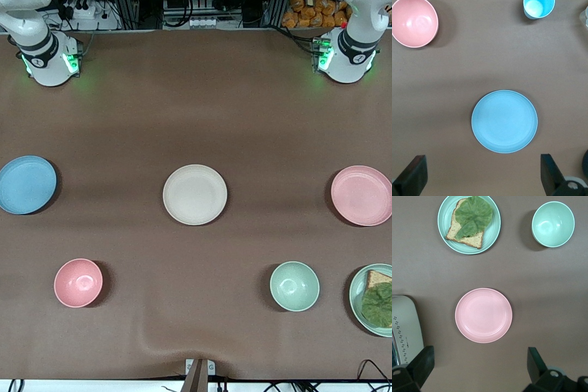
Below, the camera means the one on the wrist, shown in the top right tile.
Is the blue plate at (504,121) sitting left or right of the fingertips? right
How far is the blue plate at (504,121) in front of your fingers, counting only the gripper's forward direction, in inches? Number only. 17.1
